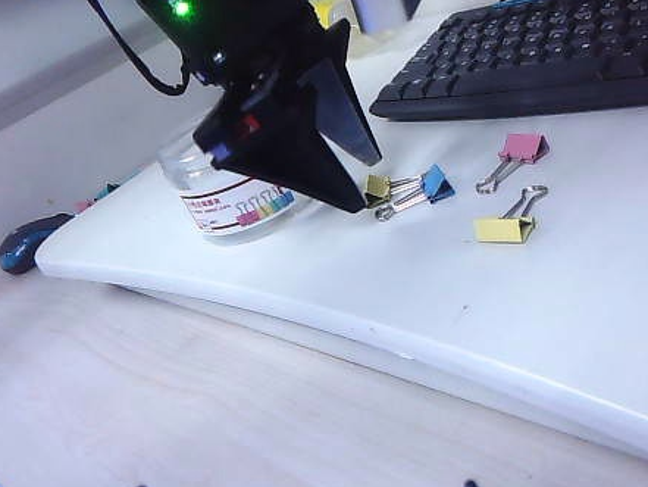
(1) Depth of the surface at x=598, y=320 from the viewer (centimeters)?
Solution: Somewhere near 25.2 centimeters.
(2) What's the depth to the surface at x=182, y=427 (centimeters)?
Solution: Roughly 41.1 centimeters.
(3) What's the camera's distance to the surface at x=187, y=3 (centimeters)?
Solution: About 32.2 centimeters.
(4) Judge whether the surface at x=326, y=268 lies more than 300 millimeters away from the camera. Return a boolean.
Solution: True
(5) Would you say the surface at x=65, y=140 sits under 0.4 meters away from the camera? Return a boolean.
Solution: False
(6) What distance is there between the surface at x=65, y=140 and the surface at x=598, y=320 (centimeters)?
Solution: Approximately 76.1 centimeters.
